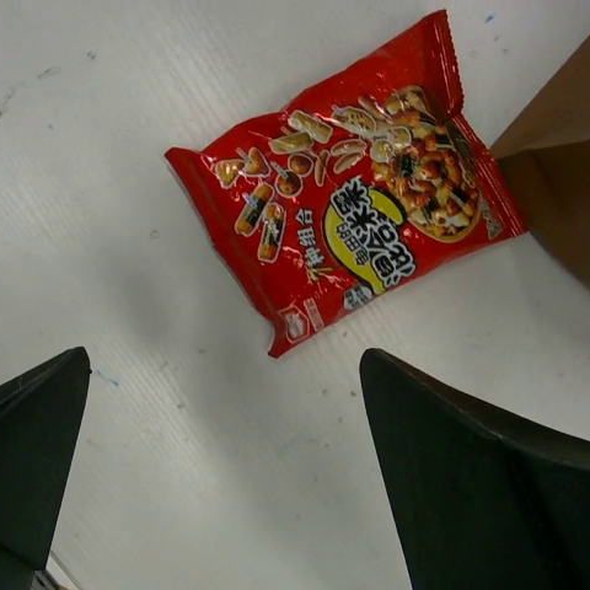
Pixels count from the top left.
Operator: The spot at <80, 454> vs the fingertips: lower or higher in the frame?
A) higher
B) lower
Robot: B) lower
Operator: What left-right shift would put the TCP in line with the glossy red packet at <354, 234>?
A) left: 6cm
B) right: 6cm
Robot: B) right: 6cm
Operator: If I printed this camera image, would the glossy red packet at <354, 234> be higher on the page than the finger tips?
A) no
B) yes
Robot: B) yes
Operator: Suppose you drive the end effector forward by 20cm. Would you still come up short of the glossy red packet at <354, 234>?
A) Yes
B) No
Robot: B) No
